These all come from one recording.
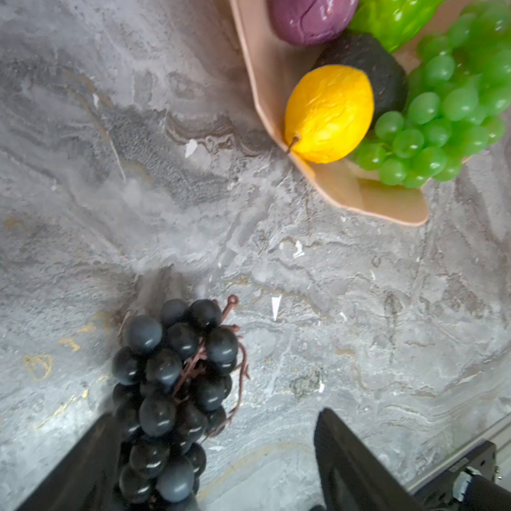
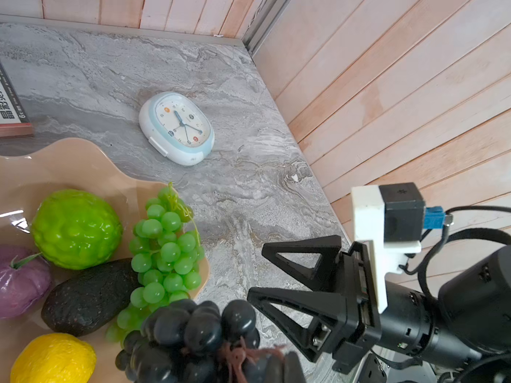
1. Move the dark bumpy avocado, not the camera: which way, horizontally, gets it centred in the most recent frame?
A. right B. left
A
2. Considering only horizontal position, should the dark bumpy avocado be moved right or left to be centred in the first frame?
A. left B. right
A
